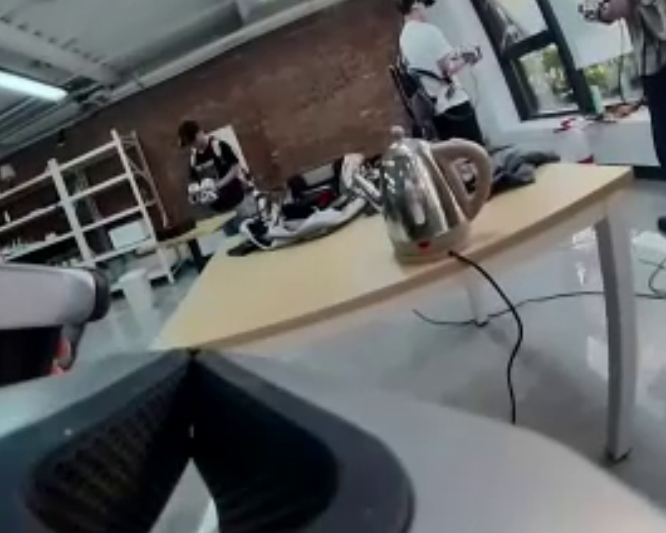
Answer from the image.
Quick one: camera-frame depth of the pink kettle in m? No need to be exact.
There isn't a pink kettle in this view.
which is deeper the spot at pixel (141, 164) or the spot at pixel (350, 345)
the spot at pixel (141, 164)
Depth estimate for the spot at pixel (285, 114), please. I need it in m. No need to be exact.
4.4 m
